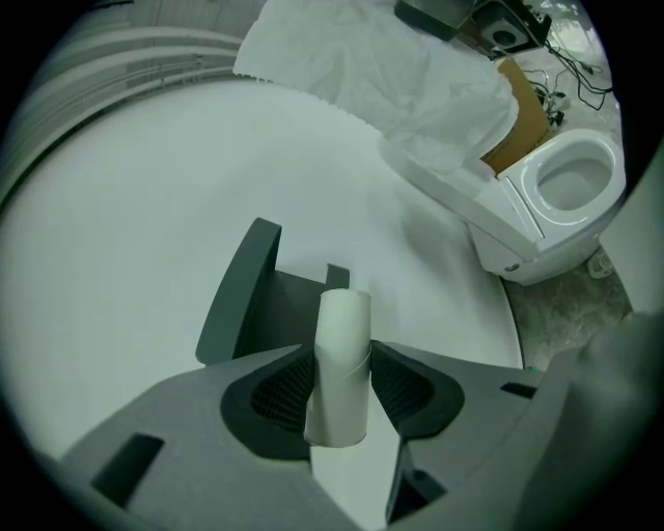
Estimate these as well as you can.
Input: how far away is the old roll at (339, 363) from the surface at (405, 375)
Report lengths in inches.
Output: 1.6 inches
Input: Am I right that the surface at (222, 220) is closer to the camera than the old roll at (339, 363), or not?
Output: nope
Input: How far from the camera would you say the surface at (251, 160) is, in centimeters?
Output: 28.5 centimeters
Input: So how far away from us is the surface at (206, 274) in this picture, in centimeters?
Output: 15.8 centimeters
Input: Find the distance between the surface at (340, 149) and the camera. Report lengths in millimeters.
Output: 432 millimeters
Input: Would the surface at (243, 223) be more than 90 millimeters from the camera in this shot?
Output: yep
